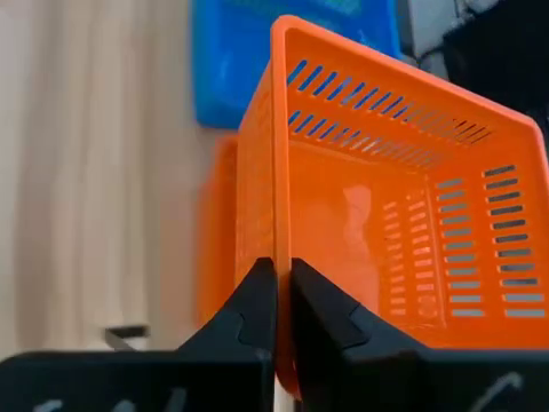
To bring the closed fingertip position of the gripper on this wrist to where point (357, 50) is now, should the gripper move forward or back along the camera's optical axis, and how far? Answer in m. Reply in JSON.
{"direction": "forward", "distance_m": 0.041}

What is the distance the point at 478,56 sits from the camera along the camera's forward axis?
7.190 feet

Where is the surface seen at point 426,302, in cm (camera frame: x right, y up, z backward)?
(8.6, -5.5, -21.6)

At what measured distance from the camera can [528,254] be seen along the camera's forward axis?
19.4 cm

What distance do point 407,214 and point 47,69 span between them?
0.335 meters

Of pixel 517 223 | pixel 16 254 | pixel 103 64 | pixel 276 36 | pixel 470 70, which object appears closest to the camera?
pixel 276 36

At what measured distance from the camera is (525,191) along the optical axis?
0.200m

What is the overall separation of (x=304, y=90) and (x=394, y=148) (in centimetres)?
7.3

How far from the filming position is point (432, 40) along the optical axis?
8.000ft

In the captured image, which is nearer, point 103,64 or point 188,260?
point 188,260

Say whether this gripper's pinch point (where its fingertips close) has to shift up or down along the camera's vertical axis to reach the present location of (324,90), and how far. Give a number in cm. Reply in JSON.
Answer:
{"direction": "up", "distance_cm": 7.1}

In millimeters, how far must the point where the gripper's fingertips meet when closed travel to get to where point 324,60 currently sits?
91

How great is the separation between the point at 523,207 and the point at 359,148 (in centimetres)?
8.8

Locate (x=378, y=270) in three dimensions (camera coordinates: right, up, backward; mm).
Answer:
(56, -35, -207)

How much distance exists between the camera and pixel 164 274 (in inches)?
8.38

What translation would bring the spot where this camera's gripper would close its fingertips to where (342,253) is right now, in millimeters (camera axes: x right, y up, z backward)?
(32, -6, -89)

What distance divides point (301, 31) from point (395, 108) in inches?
2.67

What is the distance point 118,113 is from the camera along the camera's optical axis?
1.186 feet

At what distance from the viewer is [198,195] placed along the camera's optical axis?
0.763 feet

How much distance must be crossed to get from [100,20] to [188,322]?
1.064 feet

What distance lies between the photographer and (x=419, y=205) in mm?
231

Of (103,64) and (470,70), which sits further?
(470,70)

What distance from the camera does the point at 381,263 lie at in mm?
209

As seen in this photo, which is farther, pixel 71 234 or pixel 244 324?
pixel 71 234

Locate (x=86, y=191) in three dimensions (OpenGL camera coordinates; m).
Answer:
(-0.175, 0.013, -0.334)

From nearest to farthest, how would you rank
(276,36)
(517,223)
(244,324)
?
(244,324)
(276,36)
(517,223)

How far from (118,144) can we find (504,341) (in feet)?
1.117
